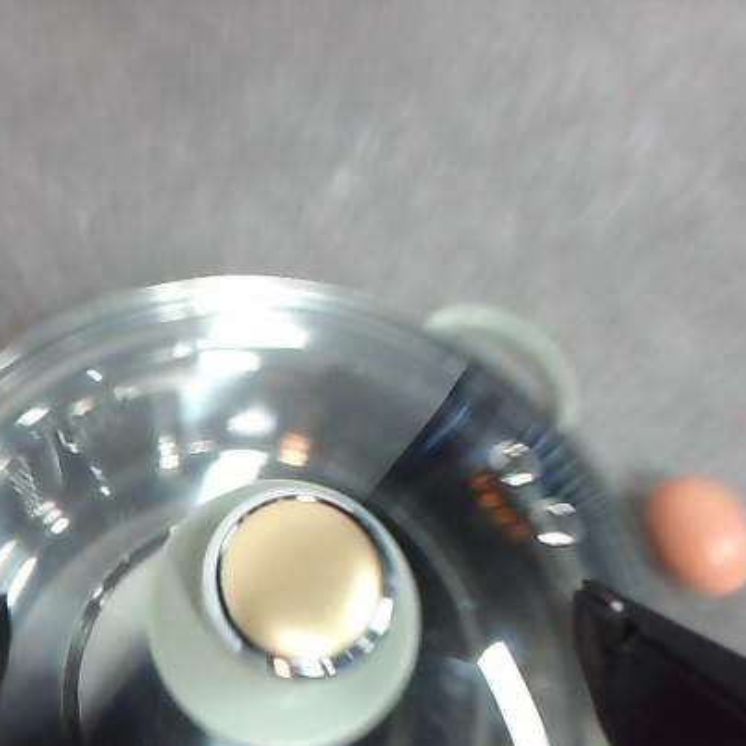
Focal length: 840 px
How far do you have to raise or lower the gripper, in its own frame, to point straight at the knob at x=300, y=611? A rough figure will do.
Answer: 3 cm down
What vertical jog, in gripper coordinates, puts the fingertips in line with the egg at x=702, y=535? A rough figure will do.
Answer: 11 cm down
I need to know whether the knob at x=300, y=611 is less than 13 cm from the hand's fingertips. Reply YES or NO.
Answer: YES
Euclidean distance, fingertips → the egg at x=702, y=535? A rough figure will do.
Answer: 33 cm
